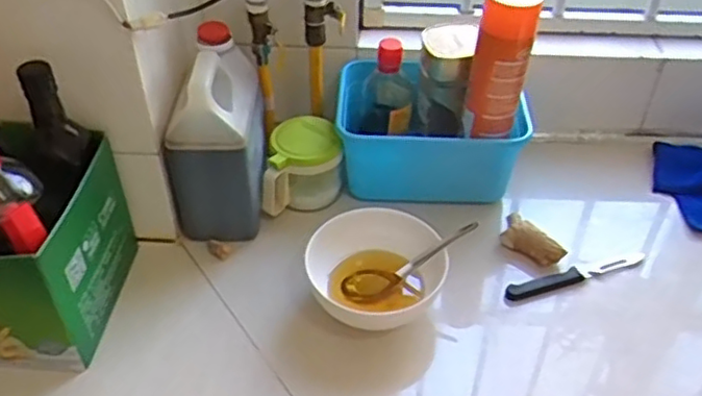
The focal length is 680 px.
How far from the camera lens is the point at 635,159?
3.193ft

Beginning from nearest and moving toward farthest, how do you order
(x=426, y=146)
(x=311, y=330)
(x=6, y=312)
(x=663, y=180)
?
(x=6, y=312) < (x=311, y=330) < (x=426, y=146) < (x=663, y=180)

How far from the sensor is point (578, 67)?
3.084 feet

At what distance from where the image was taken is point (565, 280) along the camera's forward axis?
2.590ft

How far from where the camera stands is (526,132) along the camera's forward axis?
804mm

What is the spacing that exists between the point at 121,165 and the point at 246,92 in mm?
165

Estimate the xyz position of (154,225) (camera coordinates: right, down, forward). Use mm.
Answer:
(-236, 33, 819)

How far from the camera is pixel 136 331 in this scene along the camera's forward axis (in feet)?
2.400

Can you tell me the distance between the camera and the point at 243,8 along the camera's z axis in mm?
823

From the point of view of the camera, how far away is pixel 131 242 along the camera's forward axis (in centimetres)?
81.2

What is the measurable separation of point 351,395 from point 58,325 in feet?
0.970

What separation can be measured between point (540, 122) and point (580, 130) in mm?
117

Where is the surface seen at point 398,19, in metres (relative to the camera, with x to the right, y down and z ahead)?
(0.066, -0.249, 0.952)

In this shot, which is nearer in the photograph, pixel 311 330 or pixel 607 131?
pixel 311 330

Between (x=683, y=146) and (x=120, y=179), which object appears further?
(x=683, y=146)

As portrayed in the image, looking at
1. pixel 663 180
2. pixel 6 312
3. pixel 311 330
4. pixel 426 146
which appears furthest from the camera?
pixel 663 180

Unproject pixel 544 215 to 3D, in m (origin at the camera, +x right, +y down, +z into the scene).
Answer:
(0.314, 0.028, 1.109)

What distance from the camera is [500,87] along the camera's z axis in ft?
2.568

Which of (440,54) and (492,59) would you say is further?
(440,54)

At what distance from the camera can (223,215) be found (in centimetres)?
81.5

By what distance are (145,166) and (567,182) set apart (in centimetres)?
60.9

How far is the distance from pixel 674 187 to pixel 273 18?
57.6cm

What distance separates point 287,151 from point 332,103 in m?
0.114
